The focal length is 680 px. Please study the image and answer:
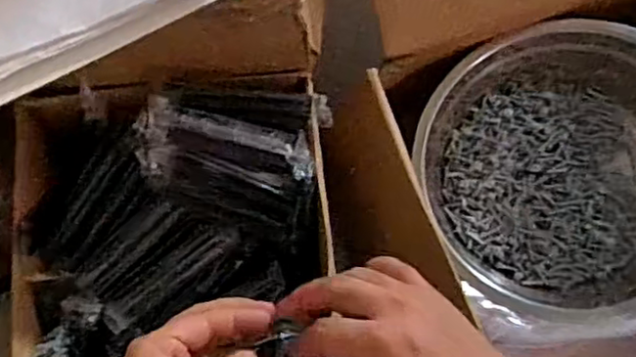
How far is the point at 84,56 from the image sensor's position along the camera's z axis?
16.84 inches

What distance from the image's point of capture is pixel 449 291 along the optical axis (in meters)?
0.525

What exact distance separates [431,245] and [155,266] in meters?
0.225

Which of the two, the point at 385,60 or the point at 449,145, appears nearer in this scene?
the point at 385,60

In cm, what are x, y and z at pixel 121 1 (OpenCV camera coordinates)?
(-13.1, -11.7, 44.7)

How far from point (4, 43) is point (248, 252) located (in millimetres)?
260

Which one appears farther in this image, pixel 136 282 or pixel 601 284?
pixel 601 284

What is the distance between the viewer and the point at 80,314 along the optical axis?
0.526m

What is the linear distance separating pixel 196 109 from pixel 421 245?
208mm

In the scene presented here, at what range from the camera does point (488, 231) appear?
24.13 inches

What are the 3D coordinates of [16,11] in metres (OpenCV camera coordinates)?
(-0.201, -0.111, 0.442)

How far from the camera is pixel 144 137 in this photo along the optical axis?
0.529 meters

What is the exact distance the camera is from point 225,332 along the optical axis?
395 millimetres

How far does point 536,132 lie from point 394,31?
16.5 cm

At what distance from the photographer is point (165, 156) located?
535mm

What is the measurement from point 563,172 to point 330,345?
1.121 feet

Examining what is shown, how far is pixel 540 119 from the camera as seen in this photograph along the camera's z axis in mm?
641

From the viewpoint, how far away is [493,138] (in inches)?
25.04

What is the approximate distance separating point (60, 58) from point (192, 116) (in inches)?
5.03

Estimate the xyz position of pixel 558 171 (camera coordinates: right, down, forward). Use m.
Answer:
(0.217, -0.005, 0.634)
